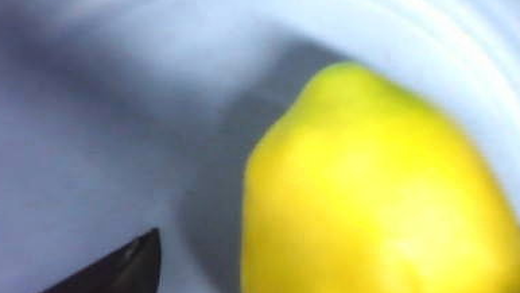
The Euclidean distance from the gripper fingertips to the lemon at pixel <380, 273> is 2.9 centimeters.
